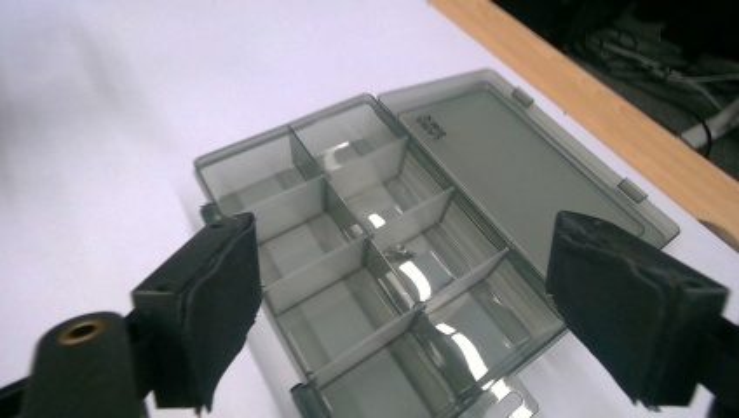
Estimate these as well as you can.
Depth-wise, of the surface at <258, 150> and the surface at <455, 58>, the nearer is the surface at <258, 150>.
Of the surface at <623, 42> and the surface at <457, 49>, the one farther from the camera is the surface at <623, 42>.
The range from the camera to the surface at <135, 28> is 0.360 m.
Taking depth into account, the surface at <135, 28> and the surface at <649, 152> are 0.492 m apart.
